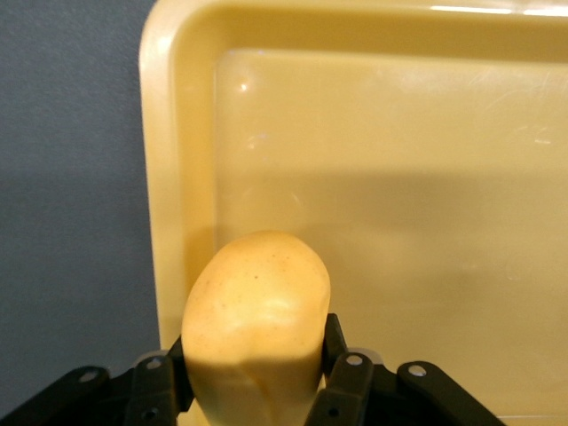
Is the distance from the camera to the yellow-orange potato at pixel (258,306) smaller than the distance from the camera to the spot at pixel (218,126)?
[A] Yes [B] No
-> A
Is the spot at pixel (217,264) or is the spot at pixel (28,83) the farther one from the camera?
[A] the spot at pixel (28,83) [B] the spot at pixel (217,264)
-> A
What is the distance between the yellow-orange potato at pixel (258,306) and the spot at pixel (469,170), measured point to point?
[A] 0.212m [B] 0.084m [C] 0.133m
-> C
how far apart the spot at pixel (468,98) and the spot at pixel (28,83)
[A] 0.345m [B] 0.211m
-> B
Could you estimate how far the spot at pixel (468,98) is from the camera?
[A] 0.168m [B] 0.081m [C] 0.347m
-> A
